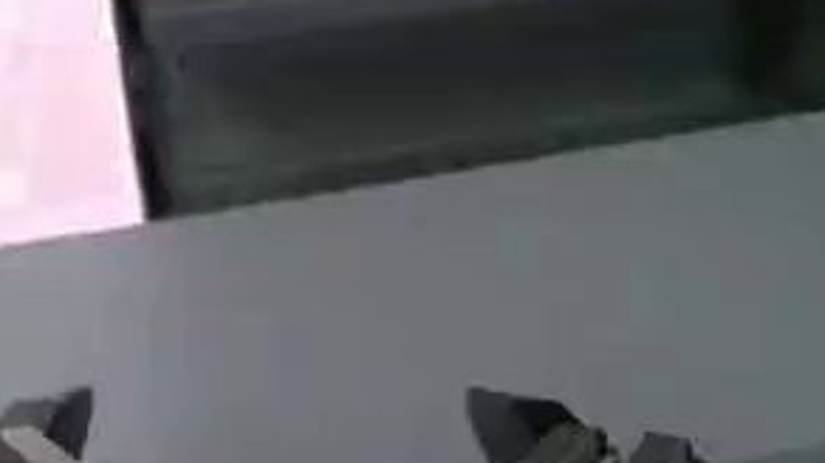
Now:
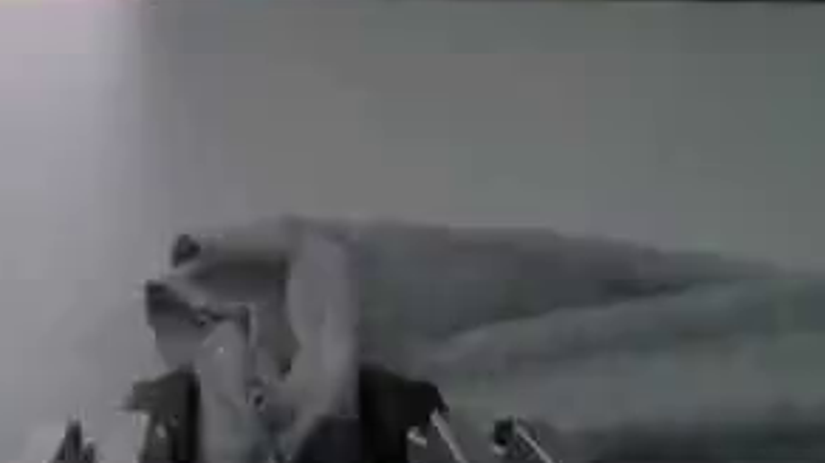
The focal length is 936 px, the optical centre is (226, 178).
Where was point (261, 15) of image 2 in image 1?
[348, 242]
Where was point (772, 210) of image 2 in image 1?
out of view
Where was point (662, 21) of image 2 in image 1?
out of view
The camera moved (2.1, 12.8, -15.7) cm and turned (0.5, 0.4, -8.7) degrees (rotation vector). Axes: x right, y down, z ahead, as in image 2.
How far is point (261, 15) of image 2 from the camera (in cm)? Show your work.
In image 1: (348, 242)
Lens distortion: small
With the camera's turn undone = (348, 242) rotated by (-0.5, -0.4, 8.7) degrees = (330, 267)
Shift in y = 267 - 15 = 252 px
Pixels from centre = 267 - 178 = 89 px
Depth = (focal length × move down - pixels from centre × move ahead) / shift = (936 × 12.8 - 89 × (-15.7)) / 252 = (11980.8 - (-1397.3)) / 252 = 13378.1 / 252 = 53.1 cm
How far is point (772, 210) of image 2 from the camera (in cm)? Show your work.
In image 1: out of view, so can't triangulate
Depth by eye ≈ 33.2 cm
